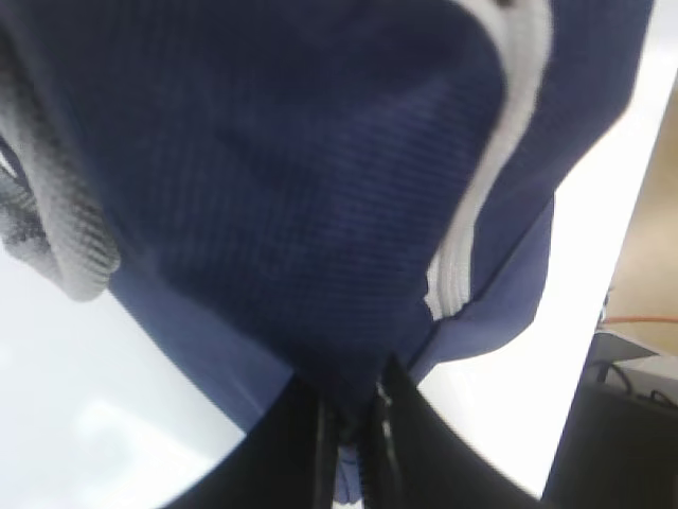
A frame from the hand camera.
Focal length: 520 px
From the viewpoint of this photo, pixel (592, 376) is 0.99 m away.
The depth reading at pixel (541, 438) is 0.33 m.
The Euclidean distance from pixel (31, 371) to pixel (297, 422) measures 0.32 m.
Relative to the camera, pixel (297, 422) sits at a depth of 0.08 m.
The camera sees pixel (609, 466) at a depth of 0.80 m.
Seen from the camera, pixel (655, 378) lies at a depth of 0.94 m.
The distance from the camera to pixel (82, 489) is 0.32 m.
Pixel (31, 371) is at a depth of 0.34 m.
